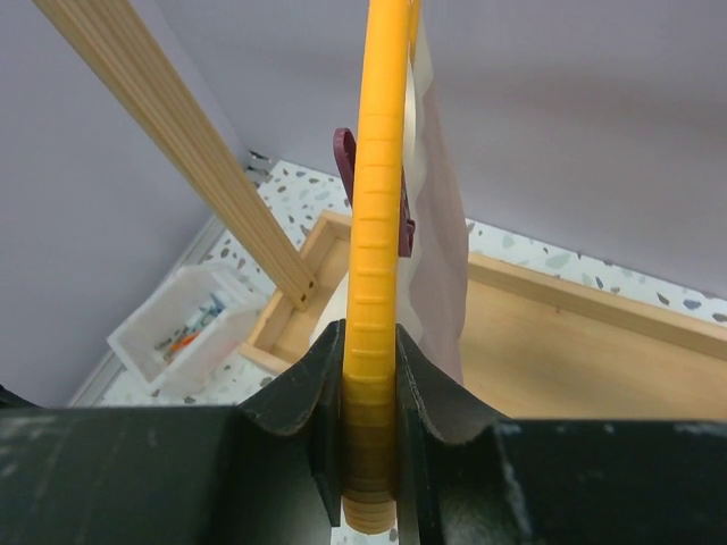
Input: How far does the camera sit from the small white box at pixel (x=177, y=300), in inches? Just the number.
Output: 25.3
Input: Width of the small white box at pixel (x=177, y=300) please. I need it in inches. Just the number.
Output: 7.1
